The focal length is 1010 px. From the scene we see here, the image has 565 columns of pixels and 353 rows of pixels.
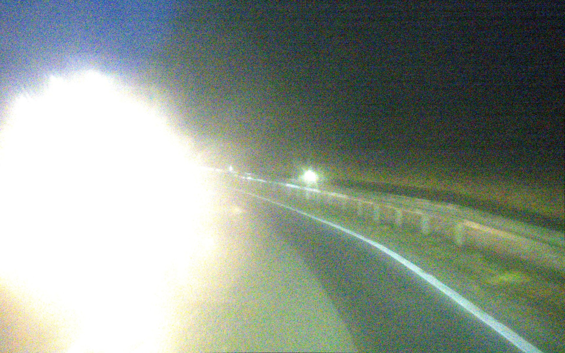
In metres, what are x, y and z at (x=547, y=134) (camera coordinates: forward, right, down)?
(22.31, 5.91, -0.85)

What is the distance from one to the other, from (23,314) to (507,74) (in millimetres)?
18326

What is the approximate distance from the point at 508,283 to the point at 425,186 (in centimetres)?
1409

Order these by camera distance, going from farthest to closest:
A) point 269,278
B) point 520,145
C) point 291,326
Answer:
point 520,145, point 269,278, point 291,326

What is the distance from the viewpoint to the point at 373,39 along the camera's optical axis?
38.5 m

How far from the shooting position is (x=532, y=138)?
23129 mm

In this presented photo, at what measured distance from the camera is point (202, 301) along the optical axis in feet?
37.0

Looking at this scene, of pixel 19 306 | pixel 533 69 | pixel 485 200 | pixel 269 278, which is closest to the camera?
pixel 19 306

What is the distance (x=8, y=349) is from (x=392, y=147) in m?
27.2

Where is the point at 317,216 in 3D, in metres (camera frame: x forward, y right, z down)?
(27.11, 0.99, 1.16)

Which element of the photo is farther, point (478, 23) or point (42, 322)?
point (478, 23)

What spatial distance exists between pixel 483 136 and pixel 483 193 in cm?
508

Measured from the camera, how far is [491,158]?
23604 millimetres

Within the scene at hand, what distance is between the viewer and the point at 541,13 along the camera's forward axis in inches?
933

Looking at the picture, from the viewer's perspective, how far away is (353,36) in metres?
38.9

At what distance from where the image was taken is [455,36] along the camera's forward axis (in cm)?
3083

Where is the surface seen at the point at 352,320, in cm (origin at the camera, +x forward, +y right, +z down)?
(990, 70, 144)

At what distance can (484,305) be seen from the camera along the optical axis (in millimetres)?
10901

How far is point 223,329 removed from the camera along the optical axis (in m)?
9.36

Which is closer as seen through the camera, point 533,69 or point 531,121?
point 531,121

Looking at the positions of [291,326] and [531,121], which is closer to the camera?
[291,326]

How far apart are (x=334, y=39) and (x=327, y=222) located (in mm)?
16410

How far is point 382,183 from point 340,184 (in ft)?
15.8
